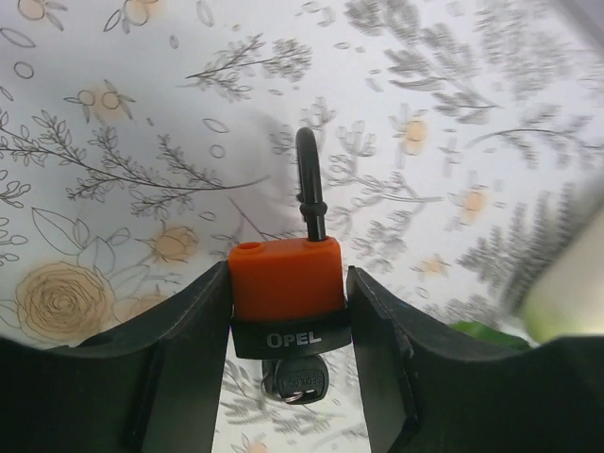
As for the surface at (425, 263) and the surface at (61, 175), the farther away is the surface at (425, 263).
As for the surface at (257, 287) and the surface at (218, 102), the farther away is the surface at (218, 102).
As for the surface at (403, 361) and the surface at (351, 150), the farther away is the surface at (351, 150).
In camera coordinates, the surface at (243, 197) has a depth of 7.0 inches.
